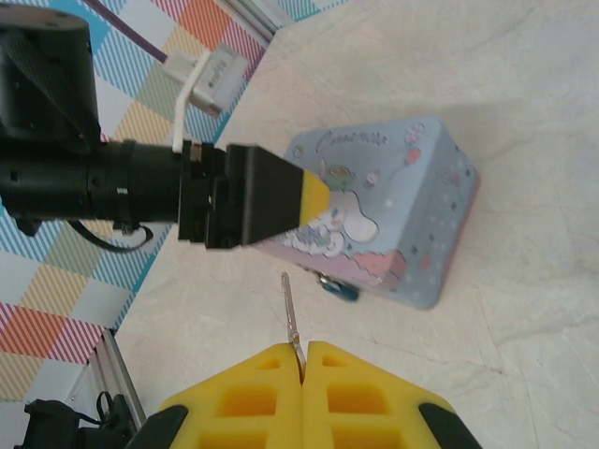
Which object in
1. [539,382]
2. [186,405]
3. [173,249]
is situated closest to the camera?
[186,405]

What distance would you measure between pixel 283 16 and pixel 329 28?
0.694 feet

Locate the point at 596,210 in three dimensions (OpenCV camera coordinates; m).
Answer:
(0.191, -0.009, 0.231)

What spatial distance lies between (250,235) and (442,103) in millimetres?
257

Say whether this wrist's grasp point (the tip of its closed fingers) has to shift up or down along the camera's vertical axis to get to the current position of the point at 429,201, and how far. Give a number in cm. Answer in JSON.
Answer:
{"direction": "up", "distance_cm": 5.2}

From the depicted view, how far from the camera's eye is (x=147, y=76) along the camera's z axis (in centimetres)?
70.6

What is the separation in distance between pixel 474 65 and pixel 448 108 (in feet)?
0.160

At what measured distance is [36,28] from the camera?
0.575 feet

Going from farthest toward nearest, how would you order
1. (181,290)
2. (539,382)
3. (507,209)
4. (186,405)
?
1. (181,290)
2. (507,209)
3. (539,382)
4. (186,405)

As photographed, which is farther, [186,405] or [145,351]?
[145,351]

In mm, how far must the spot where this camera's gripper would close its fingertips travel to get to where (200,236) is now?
152

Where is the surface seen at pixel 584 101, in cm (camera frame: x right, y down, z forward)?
(21.0, -9.0, 26.4)

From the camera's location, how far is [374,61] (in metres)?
0.470

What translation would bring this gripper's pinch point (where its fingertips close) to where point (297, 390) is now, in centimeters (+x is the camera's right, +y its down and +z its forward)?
(-0.1, -0.4, -2.5)

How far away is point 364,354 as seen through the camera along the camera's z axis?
306 mm

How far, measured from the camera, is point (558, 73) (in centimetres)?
28.7

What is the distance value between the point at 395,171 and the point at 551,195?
10.9cm

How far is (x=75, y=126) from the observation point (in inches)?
8.13

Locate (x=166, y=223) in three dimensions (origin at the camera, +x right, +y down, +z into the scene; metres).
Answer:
(-0.089, -0.002, 0.255)

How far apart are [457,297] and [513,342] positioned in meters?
0.048

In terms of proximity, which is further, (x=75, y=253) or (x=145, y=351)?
(x=75, y=253)

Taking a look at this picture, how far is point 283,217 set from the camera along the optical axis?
22.0 cm

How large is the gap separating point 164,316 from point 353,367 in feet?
1.862

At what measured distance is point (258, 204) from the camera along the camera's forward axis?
214 millimetres

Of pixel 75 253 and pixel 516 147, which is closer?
pixel 516 147

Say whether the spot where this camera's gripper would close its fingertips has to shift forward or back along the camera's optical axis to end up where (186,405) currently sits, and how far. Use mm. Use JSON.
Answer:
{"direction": "back", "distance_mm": 29}

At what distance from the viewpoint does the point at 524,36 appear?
32.4 centimetres
